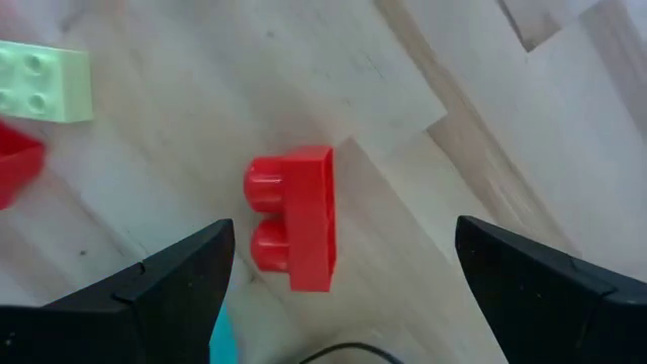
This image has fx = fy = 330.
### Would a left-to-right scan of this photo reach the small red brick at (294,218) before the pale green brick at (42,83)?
no

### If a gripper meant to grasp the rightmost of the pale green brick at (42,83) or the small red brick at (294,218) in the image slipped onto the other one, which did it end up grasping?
the pale green brick

